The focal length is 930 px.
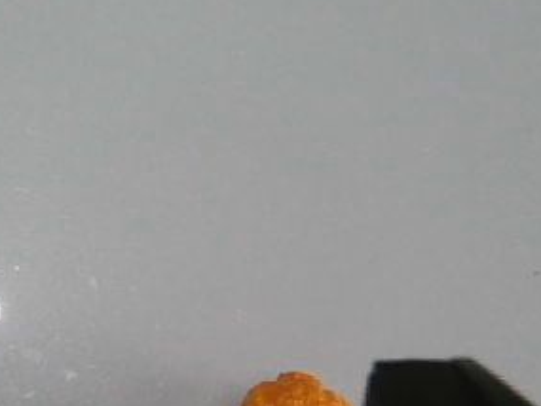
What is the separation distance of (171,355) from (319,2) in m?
0.241

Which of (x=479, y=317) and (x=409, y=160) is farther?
(x=409, y=160)

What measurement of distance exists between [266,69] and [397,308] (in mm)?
154

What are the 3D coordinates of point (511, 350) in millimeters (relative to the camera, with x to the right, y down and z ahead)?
(99, 61, 409)

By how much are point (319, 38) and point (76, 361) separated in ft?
0.762

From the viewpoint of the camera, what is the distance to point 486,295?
425 mm

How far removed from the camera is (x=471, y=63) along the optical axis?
0.516 metres

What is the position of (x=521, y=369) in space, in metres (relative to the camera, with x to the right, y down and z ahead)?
(0.101, 0.068, 0.404)

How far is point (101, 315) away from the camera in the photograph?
1.304 feet

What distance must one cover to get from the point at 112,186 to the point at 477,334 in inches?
6.90

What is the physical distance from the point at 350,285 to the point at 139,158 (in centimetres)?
11.9

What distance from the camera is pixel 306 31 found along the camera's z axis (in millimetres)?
521

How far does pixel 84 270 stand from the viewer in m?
0.410

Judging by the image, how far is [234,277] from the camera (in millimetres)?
417

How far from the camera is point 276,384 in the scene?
0.347 metres

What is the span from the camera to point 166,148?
45.9 cm

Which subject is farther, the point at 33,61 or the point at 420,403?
the point at 33,61

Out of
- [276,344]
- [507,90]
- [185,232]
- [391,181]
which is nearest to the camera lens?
[276,344]

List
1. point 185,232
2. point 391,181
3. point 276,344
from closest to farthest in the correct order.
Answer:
point 276,344
point 185,232
point 391,181

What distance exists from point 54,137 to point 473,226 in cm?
20.5

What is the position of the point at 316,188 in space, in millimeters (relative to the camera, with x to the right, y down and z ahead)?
(21, -7, 452)

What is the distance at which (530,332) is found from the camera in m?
0.416

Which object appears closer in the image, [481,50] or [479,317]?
[479,317]
